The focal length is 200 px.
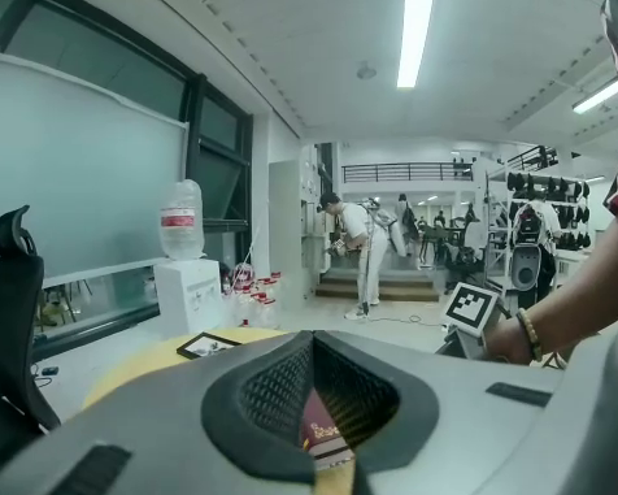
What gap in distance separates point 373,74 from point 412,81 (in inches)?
16.38

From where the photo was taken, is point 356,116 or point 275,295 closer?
point 275,295

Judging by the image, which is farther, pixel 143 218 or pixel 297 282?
pixel 297 282

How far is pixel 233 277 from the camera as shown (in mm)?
2052

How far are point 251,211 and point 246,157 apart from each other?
698mm

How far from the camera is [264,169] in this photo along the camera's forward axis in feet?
7.48

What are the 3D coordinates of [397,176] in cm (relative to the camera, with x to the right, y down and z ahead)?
(324.5, -258.4, 654.5)

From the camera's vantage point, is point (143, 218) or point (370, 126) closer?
point (143, 218)

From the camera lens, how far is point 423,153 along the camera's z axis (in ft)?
20.90

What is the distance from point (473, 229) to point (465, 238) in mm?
200

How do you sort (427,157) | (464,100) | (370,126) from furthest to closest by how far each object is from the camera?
(427,157) > (370,126) > (464,100)

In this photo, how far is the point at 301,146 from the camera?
3.38 metres

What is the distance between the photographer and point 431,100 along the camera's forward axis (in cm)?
212.9

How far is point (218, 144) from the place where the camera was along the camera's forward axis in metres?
1.77

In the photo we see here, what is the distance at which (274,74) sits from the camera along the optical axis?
6.077 ft

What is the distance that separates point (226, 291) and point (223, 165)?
1383 mm

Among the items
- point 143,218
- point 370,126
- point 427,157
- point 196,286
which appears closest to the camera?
point 196,286

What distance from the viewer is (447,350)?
221 mm

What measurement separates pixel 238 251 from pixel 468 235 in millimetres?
3523

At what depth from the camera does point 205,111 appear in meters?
1.71

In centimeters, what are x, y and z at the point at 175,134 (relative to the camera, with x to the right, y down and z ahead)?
(-116.8, -98.2, 137.1)

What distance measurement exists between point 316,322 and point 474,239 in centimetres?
274.9

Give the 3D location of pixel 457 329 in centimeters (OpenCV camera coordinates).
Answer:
(19.8, 11.1, 21.7)
